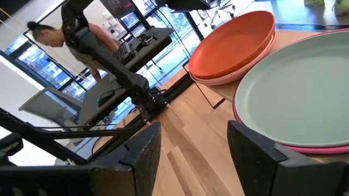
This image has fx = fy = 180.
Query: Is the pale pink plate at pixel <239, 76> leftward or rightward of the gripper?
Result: Right
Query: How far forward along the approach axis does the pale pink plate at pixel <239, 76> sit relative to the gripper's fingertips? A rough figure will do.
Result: 22cm
